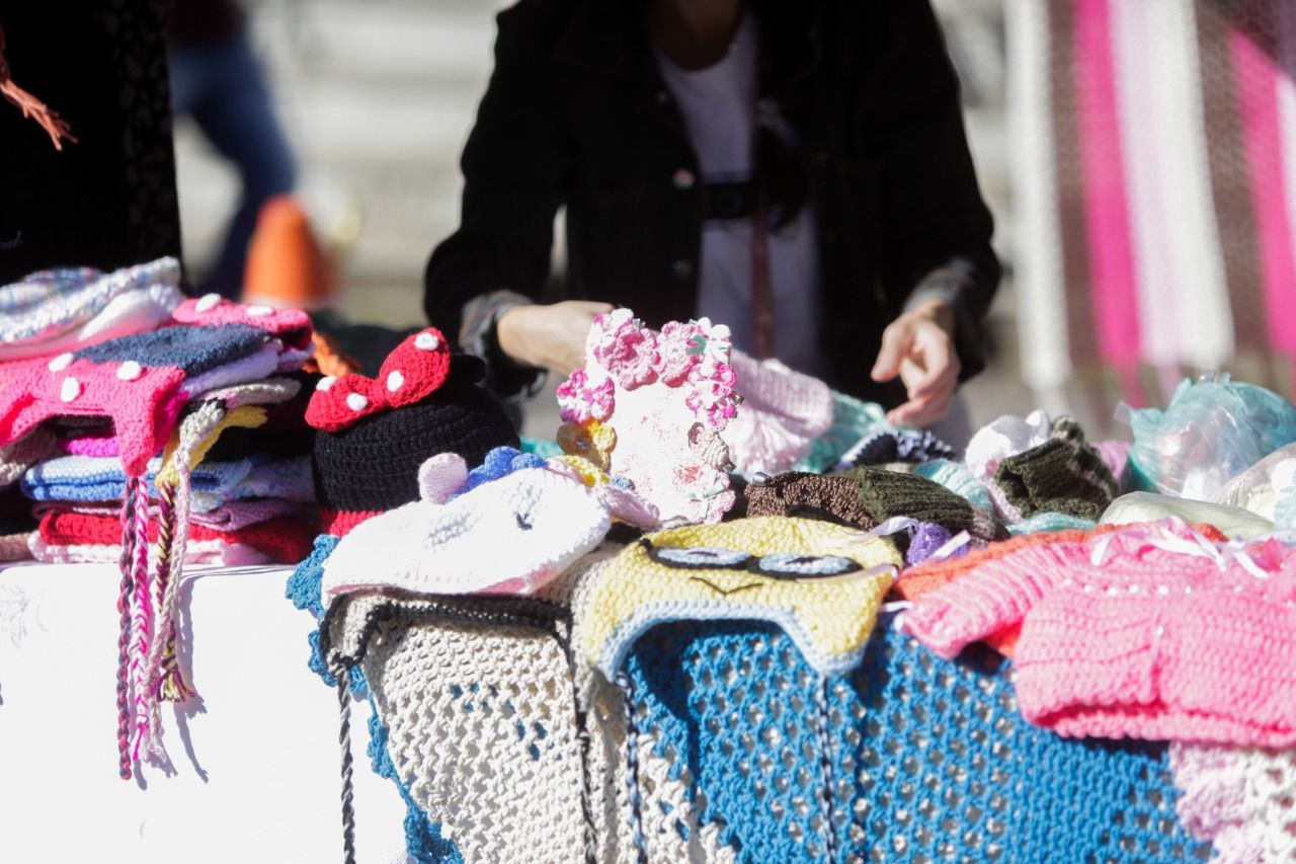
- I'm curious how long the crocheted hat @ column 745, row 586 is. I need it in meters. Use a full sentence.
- End to end, the crocheted hat @ column 745, row 586 spans about 0.20 metres.
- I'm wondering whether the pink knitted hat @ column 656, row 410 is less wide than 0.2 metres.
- yes
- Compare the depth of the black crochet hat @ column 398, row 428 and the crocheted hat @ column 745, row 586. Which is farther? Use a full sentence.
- Of the pair the black crochet hat @ column 398, row 428 and the crocheted hat @ column 745, row 586, the one farther out is the black crochet hat.
